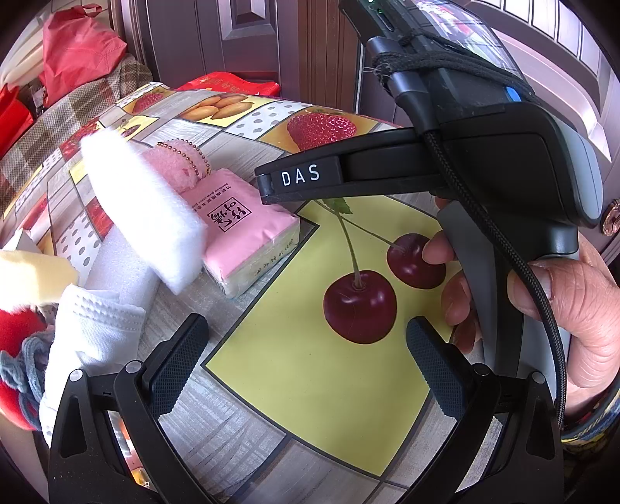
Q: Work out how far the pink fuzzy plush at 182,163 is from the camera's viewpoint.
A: About 11.9 cm.
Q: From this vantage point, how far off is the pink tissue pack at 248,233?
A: About 11.0 cm.
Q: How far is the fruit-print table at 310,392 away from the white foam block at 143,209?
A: About 10.6 cm.
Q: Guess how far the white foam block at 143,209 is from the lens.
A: About 8.1 cm.
